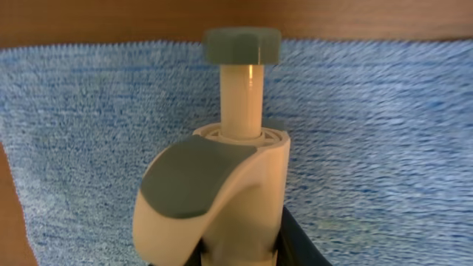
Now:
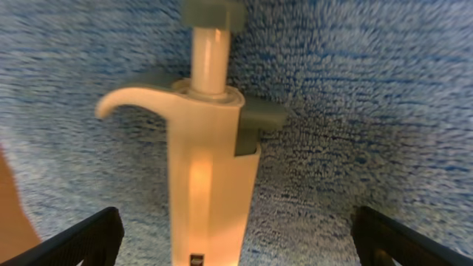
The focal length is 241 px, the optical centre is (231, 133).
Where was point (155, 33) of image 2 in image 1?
[151, 99]
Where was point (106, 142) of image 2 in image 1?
[108, 178]
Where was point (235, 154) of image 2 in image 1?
moved
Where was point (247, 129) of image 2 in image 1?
moved
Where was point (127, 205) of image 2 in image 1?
[124, 231]
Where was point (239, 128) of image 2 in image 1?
moved
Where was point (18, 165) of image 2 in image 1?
[29, 201]
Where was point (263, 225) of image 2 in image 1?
hidden
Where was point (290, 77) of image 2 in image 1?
hidden
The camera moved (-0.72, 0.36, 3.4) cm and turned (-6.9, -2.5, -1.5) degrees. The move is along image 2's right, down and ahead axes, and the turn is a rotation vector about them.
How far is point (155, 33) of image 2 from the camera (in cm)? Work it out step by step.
Same point in image 1: (151, 99)
Lens distortion: small
With the camera's turn undone = (151, 99) rotated by (6.9, 2.5, 1.5) degrees = (162, 67)
Disparity in y = 67 - 33 = 34 px
Pixels from centre = 67 - 133 = -66 px
Depth = (focal length * move down - pixels from centre * move ahead) / disparity = (241 * 0.36 - (-66) * 3.4) / 34 = (86.76 - (-224.4)) / 34 = 311.16 / 34 = 9.2 cm
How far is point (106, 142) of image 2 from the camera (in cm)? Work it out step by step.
Same point in image 1: (108, 178)
Lens distortion: small
With the camera's turn undone = (108, 178) rotated by (6.9, 2.5, 1.5) degrees = (122, 145)
Disparity in x = 122 - 106 = 16 px
Pixels from centre = 122 - 231 = -109 px
Depth = (focal length * move right - pixels from centre * move ahead) / disparity = (241 * (-0.72) - (-109) * 3.4) / 16 = (-173.52 - (-370.6)) / 16 = 197.08 / 16 = 12.3 cm
